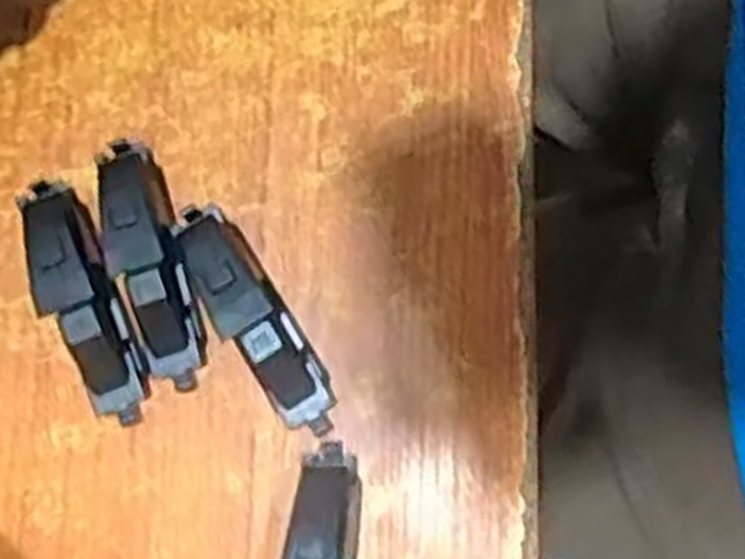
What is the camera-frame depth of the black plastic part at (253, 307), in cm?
31.6
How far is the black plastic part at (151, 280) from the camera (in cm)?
32.2
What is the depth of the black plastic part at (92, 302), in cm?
31.8
